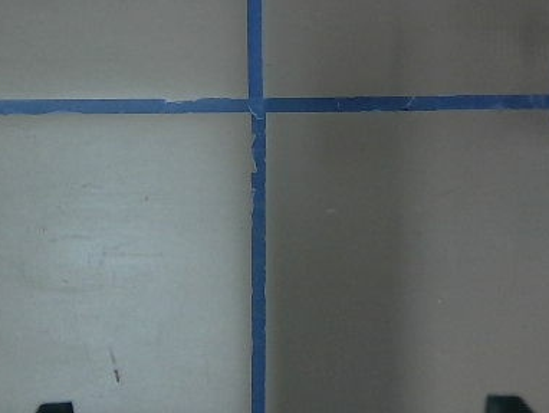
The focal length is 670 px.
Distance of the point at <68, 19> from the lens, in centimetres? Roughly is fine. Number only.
44

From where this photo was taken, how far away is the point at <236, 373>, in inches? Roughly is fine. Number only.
19

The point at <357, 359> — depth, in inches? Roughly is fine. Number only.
19

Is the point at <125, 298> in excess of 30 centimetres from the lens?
yes

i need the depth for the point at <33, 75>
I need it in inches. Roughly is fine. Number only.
17

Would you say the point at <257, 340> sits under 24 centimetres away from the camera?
no

